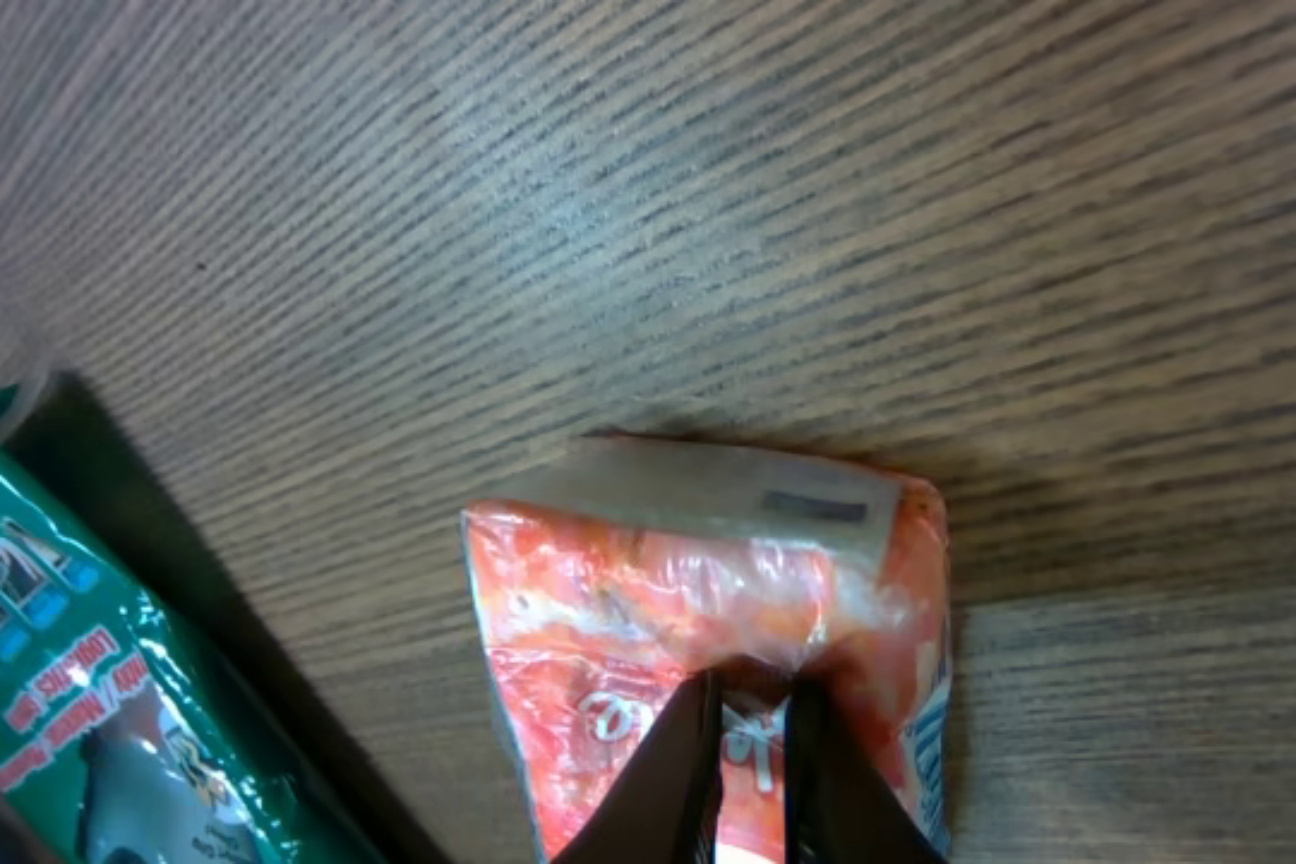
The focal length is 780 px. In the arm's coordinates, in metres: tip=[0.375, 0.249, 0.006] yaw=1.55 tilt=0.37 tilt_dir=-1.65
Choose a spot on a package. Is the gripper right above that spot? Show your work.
Package: at (678, 560)
Going straight down, the gripper lands at: (751, 715)
Offset right in the picture ≈ -0.006 m
Offset up in the picture ≈ 0.024 m
Picture right, in the arm's axes = (cos(yaw), sin(yaw)) = (cos(1.55), sin(1.55)) = (0.021, 1.000)
Picture up, in the arm's axes = (-sin(yaw), cos(yaw)) = (-1.000, 0.021)
Move = offset right × picture right + offset up × picture up = -0.006 × (0.021, 1.000) + 0.024 × (-1.000, 0.021) = (-0.024, -0.005) m
Goal = tip + move = (0.375, 0.249) + (-0.024, -0.005) = (0.351, 0.244) m
Distance to move = √((-0.024)² + (-0.005)²) = 0.025 m
Lined up (within 0.02 m)? 0.025 ≥ 0.02, so no
